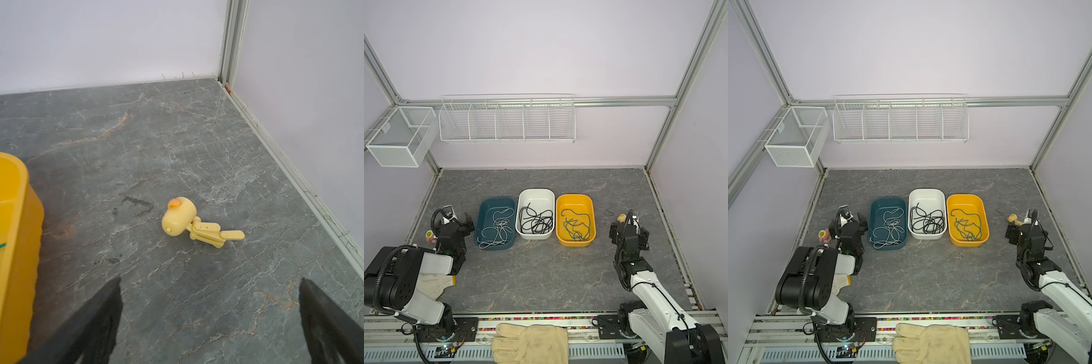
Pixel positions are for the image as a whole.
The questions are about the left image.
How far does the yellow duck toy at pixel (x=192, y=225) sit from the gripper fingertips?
141 mm
